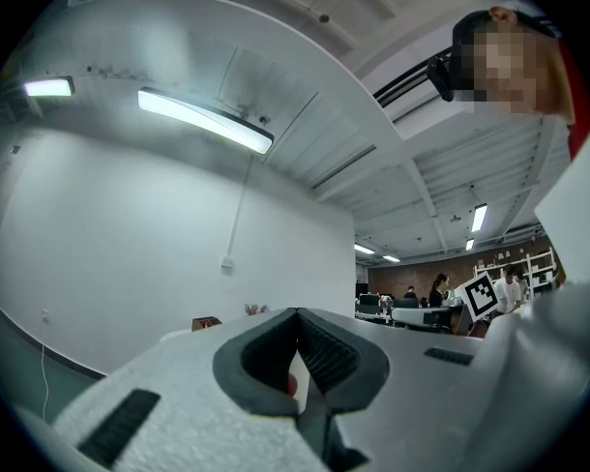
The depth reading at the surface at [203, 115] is 0.8 metres.
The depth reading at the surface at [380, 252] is 4.2 metres.
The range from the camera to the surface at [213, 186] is 1.3 metres.
